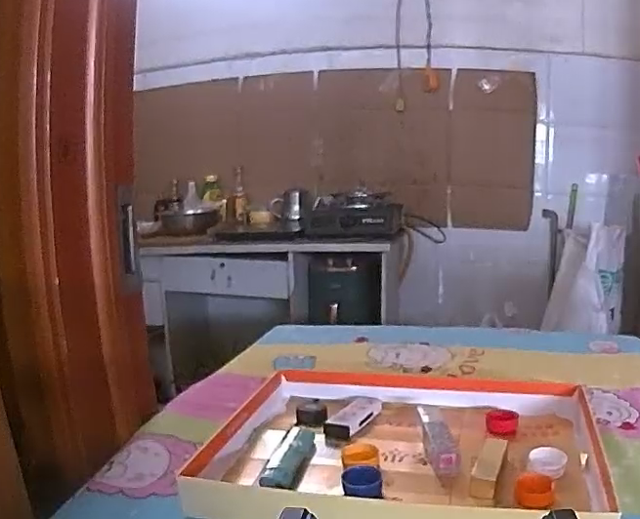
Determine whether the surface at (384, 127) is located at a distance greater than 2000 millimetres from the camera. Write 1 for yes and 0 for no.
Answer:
1
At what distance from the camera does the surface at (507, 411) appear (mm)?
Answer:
about 517 millimetres
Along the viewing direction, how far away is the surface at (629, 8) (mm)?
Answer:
about 2137 millimetres
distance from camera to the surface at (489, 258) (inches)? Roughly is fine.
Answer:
about 94 inches
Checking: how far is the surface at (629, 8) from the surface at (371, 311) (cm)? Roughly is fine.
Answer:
about 166 centimetres
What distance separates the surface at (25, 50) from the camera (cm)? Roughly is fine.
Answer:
about 43 centimetres
